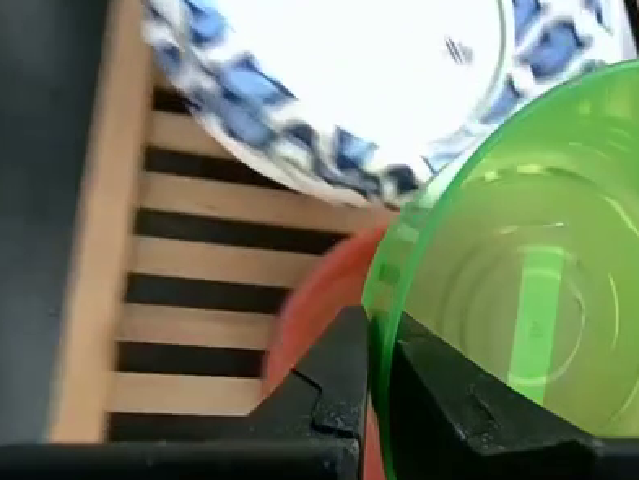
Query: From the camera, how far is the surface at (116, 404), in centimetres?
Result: ~19.2 cm.
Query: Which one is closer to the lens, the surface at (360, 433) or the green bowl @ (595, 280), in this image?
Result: The surface at (360, 433).
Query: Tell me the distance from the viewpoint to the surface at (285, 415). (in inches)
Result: ~2.5 in.
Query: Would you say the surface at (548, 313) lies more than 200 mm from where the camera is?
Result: No.
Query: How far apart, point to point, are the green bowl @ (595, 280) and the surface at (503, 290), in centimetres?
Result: ~2.7 cm.
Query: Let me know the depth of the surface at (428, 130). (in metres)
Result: ~0.211 m.
